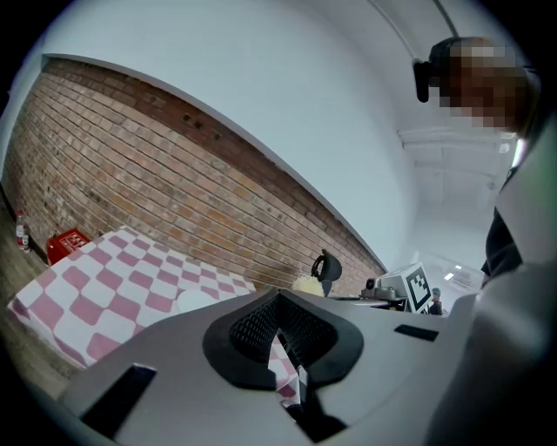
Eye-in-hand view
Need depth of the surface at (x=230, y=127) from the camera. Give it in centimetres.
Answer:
Close to 53 cm.
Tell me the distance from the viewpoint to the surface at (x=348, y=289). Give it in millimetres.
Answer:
About 1431 mm from the camera.
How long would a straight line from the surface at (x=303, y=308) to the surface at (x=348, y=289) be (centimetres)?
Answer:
179 cm
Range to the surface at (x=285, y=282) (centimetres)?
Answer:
Its depth is about 95 cm.
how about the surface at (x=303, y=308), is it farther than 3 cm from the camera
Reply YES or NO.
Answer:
YES
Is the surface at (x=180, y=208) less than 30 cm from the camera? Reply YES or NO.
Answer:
NO
